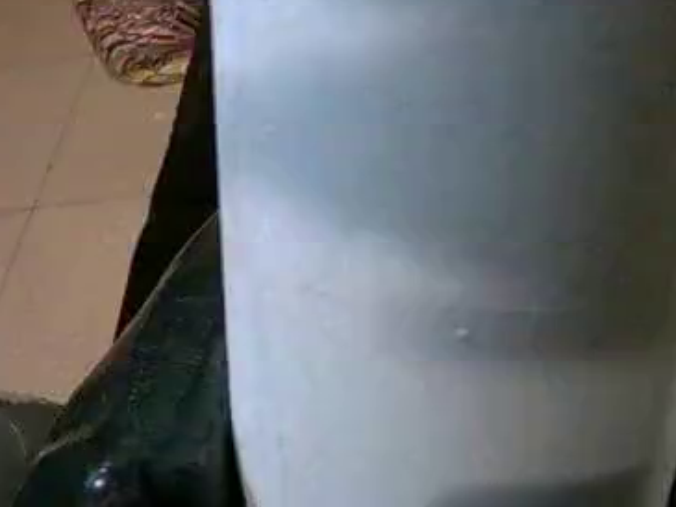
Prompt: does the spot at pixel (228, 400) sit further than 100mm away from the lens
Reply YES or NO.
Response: NO

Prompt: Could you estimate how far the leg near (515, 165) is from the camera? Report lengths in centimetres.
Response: 5

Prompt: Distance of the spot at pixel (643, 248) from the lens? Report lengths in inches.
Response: 2

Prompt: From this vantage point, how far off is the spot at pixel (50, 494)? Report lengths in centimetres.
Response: 6

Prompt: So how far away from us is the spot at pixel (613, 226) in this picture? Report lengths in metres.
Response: 0.05

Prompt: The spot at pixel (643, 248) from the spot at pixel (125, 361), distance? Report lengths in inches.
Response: 2

